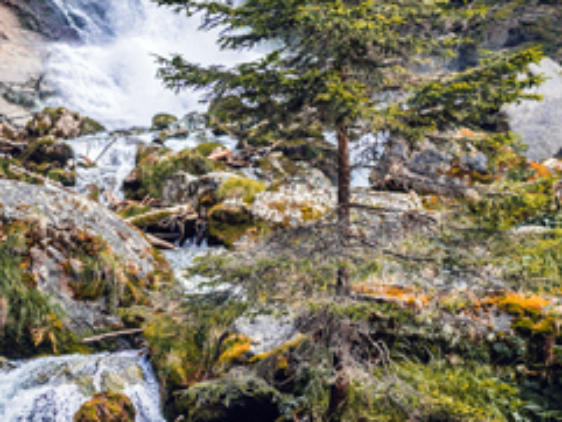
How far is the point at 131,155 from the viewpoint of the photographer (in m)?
20.5

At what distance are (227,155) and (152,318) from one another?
438 inches

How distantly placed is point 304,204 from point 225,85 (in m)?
8.12

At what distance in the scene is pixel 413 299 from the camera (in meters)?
6.27

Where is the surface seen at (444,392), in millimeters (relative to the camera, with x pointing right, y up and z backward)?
(1520, -1699, -6741)

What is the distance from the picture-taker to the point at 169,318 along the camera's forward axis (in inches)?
227

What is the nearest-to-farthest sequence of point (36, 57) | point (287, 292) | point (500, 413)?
point (287, 292) → point (500, 413) → point (36, 57)

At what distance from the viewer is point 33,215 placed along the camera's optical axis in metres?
10.2

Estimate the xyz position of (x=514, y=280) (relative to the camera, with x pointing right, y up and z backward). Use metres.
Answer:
(1.76, -0.54, -5.54)

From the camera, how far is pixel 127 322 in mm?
9964

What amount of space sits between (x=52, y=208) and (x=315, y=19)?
261 inches

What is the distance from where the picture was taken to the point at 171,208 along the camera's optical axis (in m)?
14.7

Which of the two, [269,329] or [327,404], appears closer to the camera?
[327,404]

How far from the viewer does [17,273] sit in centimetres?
957

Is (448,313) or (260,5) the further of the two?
(448,313)

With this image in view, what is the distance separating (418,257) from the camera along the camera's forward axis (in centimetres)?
533

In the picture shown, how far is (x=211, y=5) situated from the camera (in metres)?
5.64

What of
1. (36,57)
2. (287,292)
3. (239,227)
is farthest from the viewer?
(36,57)

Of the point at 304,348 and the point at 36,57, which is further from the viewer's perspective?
the point at 36,57

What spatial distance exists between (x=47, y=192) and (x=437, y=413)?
22.9ft

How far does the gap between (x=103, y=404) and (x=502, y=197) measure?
12.6 ft

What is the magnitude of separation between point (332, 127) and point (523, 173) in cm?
963

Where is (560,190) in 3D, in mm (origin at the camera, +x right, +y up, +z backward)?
(5208, 366, -13800)
